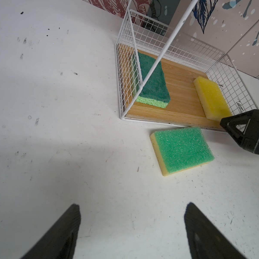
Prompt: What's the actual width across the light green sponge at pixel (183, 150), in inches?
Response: Maybe 2.8 in.

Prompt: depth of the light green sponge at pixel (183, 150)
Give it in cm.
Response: Depth: 25.9 cm.

